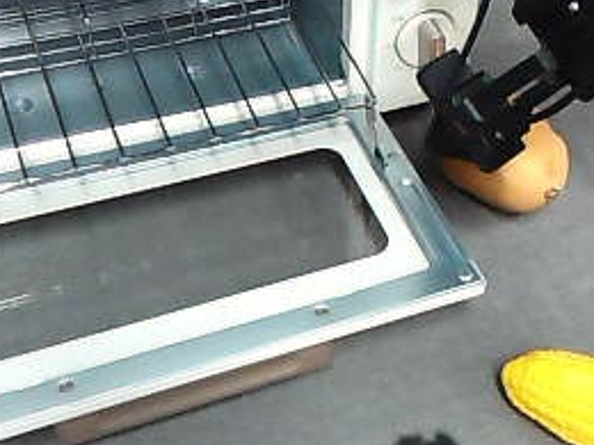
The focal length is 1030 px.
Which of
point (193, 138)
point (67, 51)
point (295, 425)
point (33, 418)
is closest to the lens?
point (33, 418)

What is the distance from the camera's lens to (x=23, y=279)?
1.893 feet

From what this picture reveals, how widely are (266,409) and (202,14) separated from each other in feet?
0.893

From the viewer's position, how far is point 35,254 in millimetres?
587

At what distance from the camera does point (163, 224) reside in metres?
0.601

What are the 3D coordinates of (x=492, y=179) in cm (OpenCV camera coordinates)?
(10.9, -2.5, 57.6)

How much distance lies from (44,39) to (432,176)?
0.245m

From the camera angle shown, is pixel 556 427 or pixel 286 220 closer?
pixel 556 427

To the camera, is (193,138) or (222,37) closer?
(193,138)

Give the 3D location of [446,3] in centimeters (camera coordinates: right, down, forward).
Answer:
(8.3, -12.2, 57.3)

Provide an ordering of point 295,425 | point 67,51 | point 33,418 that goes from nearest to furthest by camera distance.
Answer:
point 33,418 < point 295,425 < point 67,51

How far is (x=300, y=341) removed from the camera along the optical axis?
0.494 m

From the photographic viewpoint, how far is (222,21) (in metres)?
0.665

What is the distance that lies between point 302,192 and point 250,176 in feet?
0.109

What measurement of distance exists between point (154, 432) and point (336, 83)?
224 mm

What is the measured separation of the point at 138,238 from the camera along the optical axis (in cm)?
59.4

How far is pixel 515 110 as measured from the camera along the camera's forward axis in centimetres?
52.9

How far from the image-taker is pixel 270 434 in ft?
1.682

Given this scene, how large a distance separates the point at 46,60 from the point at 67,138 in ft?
0.283

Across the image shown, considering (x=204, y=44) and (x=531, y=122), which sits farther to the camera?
(x=204, y=44)

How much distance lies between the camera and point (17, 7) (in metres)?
0.668

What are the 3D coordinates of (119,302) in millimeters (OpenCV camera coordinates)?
(-93, 43, 566)

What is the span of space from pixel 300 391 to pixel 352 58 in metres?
0.190
